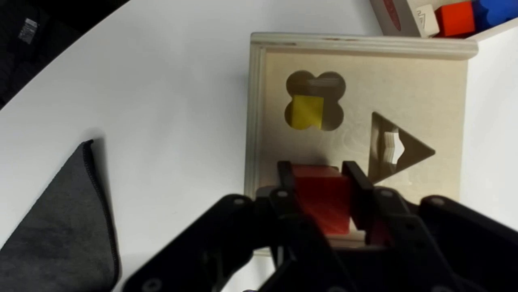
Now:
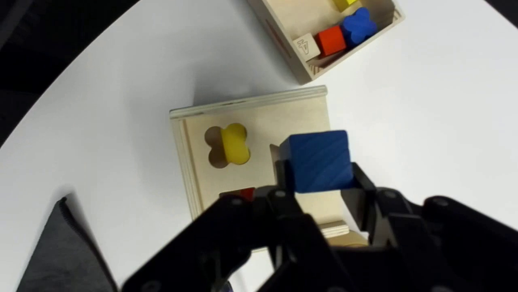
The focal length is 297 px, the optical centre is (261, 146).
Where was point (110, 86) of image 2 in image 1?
[173, 26]
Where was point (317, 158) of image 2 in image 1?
moved
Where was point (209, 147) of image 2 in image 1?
[289, 98]
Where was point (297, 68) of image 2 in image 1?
hidden
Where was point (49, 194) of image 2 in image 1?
[75, 133]
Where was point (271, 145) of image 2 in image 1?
[374, 113]
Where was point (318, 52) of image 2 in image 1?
[436, 29]
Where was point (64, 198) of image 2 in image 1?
[91, 141]
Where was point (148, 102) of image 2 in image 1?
[211, 53]
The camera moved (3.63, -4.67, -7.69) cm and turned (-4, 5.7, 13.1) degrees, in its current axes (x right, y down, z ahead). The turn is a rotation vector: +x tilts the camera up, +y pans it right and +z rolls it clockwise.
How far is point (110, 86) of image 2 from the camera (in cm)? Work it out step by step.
Match in image 1: (173, 26)
Lens distortion: small
Without the rotation = (173, 26) rotated by (4, -5.7, -13.1) degrees = (107, 24)
Disparity in y = 24 - 86 = -62 px
Pixels from centre = 24 - 146 = -122 px
Depth = (focal length × move down - pixels from centre × move ahead) / disparity = (297 × (-4.67) - (-122) × (-7.69)) / (-62) = (-1386.99 - 938.18) / (-62) = -2325.17 / (-62) = 37.5 cm
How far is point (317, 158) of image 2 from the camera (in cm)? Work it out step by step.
Match in image 1: it moved, so can't triangulate
Estimated depth ≈ 15.3 cm
